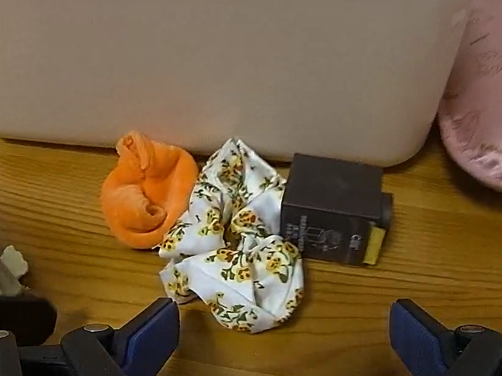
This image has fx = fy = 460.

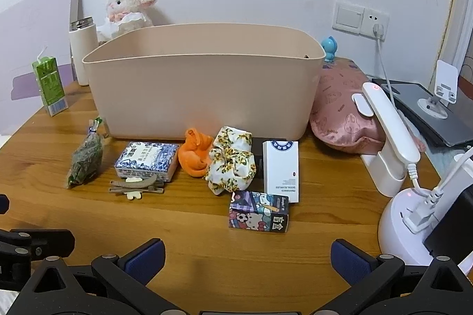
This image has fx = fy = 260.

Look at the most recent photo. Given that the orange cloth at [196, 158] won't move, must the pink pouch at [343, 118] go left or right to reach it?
left
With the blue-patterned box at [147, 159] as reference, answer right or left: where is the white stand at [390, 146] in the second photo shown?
right
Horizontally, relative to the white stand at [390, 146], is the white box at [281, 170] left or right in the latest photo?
left
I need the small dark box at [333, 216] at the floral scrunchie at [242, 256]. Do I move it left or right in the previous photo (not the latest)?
left
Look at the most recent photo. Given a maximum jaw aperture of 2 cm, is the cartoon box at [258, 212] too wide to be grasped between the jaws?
yes
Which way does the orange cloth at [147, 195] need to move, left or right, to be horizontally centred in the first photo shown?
right
